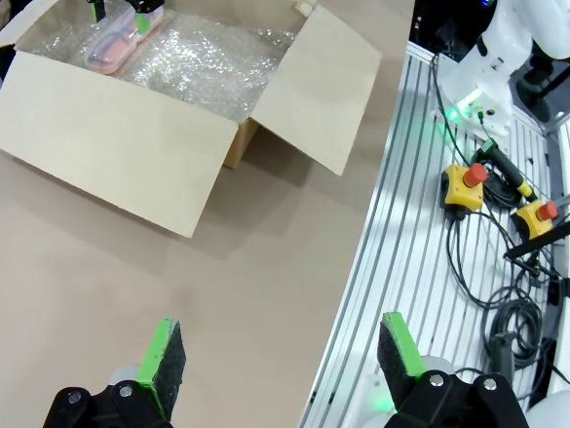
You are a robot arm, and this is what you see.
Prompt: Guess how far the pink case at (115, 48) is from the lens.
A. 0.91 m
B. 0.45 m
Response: B. 0.45 m

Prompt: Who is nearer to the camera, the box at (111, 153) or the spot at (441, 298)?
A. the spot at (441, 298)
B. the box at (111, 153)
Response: B. the box at (111, 153)

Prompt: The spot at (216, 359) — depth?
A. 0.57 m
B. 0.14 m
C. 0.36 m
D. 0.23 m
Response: C. 0.36 m

